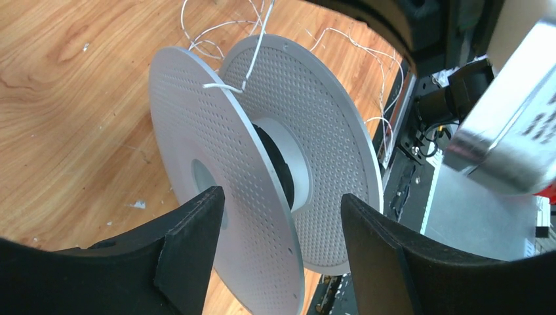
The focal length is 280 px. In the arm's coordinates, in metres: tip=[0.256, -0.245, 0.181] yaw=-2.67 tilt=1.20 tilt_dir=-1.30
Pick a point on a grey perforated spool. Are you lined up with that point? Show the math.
Grey perforated spool: at (294, 94)
Where the gripper would land if lowered vertically: (204, 216)
Error right in the image ≈ 0.014 m
Error up in the image ≈ 0.069 m
Image right, in the arm's axes = (cos(yaw), sin(yaw)) = (cos(-2.67), sin(-2.67)) = (-0.891, -0.454)
Image up, in the arm's axes = (-sin(yaw), cos(yaw)) = (0.454, -0.891)
Move = error right × image right + error up × image up = 0.014 × (-0.891, -0.454) + 0.069 × (0.454, -0.891) = (0.019, -0.068) m
Goal = tip + move = (0.256, -0.245) + (0.019, -0.068) = (0.275, -0.313) m
Length of the move = √(0.019² + (-0.068)²) = 0.071 m
Lined up (within 0.02 m)? 0.071 ≥ 0.02, so no
